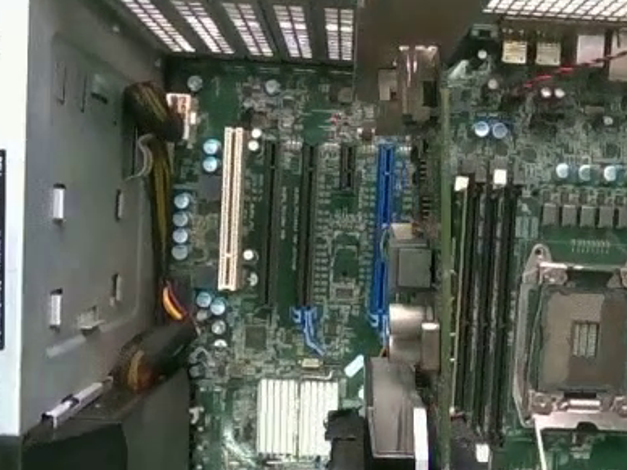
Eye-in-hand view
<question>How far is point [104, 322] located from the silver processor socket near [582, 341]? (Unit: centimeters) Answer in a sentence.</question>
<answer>The distance from point [104, 322] to the silver processor socket near [582, 341] is 24.8 centimeters.</answer>
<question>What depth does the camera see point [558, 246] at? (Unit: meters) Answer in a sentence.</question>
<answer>Looking through the camera, point [558, 246] is about 0.342 meters away.</answer>
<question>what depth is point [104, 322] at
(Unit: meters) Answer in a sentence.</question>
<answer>The estimated depth of point [104, 322] from the camera is 0.280 meters.</answer>
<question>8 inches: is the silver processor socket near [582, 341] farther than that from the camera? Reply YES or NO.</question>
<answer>YES</answer>
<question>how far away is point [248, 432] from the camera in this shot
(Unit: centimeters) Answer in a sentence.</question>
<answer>The depth of point [248, 432] is 35.3 centimeters.</answer>
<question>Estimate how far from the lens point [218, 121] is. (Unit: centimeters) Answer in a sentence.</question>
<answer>Point [218, 121] sits 35.0 centimeters from the camera.</answer>
